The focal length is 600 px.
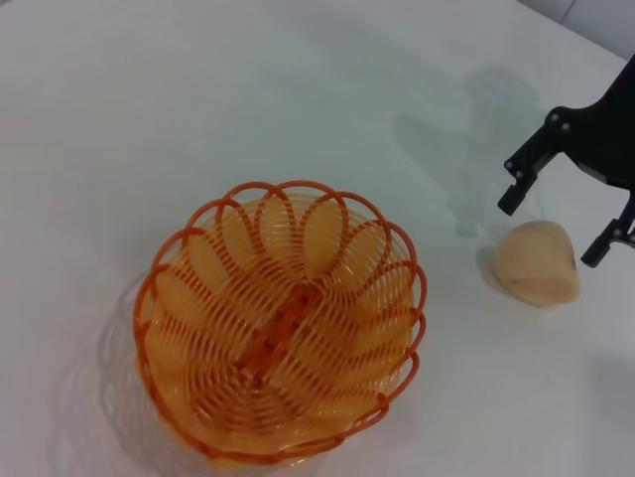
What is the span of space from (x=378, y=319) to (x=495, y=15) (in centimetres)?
53.5

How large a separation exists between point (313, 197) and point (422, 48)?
0.323 m

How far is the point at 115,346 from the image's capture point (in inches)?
12.14

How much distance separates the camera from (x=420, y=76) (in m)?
0.583

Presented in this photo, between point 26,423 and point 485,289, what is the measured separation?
29.4 cm

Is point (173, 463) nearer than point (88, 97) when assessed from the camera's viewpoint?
Yes

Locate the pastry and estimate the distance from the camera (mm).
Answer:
[538, 262], 406 mm

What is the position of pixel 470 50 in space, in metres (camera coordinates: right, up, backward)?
(0.171, 0.205, -0.652)

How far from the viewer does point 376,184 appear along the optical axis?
1.502 feet

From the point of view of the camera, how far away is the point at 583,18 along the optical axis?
79.6 centimetres

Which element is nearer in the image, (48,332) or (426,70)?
(48,332)

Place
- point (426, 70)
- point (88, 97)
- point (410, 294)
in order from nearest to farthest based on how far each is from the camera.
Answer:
point (410, 294) < point (88, 97) < point (426, 70)

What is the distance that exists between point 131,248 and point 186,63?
193mm

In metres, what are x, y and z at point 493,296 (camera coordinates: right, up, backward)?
(0.126, -0.038, -0.420)

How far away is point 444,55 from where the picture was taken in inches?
24.64

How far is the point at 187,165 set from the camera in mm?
407

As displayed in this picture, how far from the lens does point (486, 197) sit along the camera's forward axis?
493 millimetres

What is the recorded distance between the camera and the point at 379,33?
61.2cm
